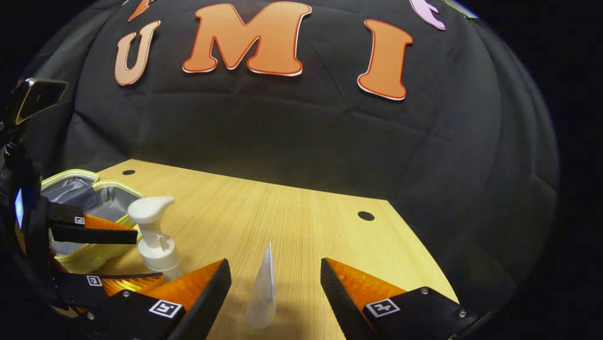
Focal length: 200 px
* **nearer item, the suitcase at pixel (116, 203) vs the spot at (285, 142):** the suitcase at pixel (116, 203)
* **depth to the spot at (301, 202):** 54 cm
* **the table at pixel (319, 238) z distance from camera:** 39 cm
* **far object the pump bottle at pixel (156, 238) vs the spot at (182, 182):** the spot at (182, 182)
* **the spot at (143, 150) camera depth:** 56 cm
* **which farther the spot at (222, 270) vs the spot at (135, 196):** the spot at (135, 196)
* **line length the table at pixel (319, 238) to the suitcase at pixel (116, 203):** 51 cm
